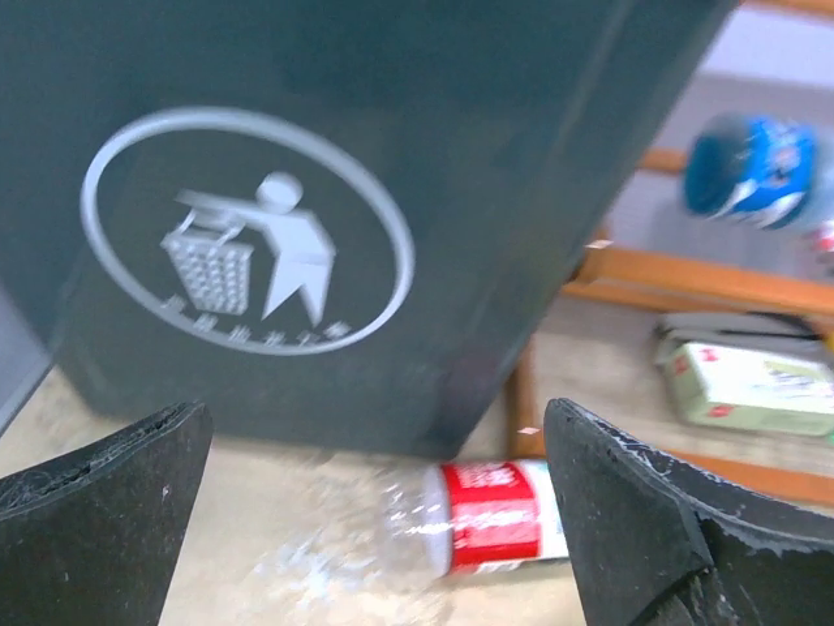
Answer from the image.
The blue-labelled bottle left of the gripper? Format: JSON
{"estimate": false}
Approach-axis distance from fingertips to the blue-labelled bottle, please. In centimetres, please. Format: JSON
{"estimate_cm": 19}
